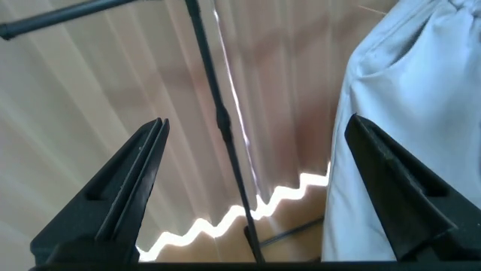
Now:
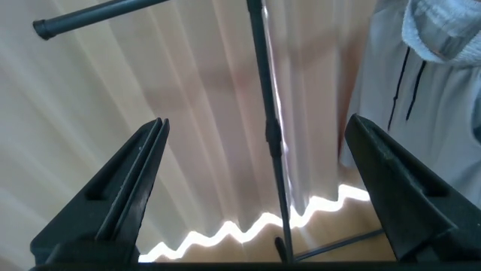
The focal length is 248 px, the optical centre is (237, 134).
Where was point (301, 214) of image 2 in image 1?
[267, 203]
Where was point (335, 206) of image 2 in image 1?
[298, 193]
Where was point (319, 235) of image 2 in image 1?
[285, 221]
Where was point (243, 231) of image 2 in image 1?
[214, 226]
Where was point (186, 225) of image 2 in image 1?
[158, 226]
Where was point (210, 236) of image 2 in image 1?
[182, 235]
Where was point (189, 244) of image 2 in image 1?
[162, 245]
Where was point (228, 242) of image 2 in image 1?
[201, 238]
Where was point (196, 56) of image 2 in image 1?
[154, 57]
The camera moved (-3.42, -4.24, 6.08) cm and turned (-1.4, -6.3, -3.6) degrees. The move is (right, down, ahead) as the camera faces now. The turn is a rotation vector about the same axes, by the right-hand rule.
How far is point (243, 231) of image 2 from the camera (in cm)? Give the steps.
In image 1: (214, 226)
Lens distortion: small
With the camera's turn undone = (214, 226) rotated by (1.4, 6.3, 3.6) degrees = (236, 218)
Disparity in y = 218 - 231 = -13 px
Pixels from centre = 218 - 134 = 84 px
Depth = (focal length * move down - pixels from centre * move ahead) / disparity = (248 * (-4.24) - 84 * 6.08) / (-13) = (-1051.52 - 510.72) / (-13) = -1562.24 / (-13) = 120.2 cm
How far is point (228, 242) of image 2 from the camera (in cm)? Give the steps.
In image 1: (201, 238)
Lens distortion: small
With the camera's turn undone = (201, 238) rotated by (1.4, 6.3, 3.6) degrees = (223, 228)
Disparity in y = 228 - 242 = -14 px
Pixels from centre = 228 - 134 = 94 px
Depth = (focal length * move down - pixels from centre * move ahead) / disparity = (248 * (-4.24) - 94 * 6.08) / (-14) = (-1051.52 - 571.52) / (-14) = -1623.04 / (-14) = 115.9 cm
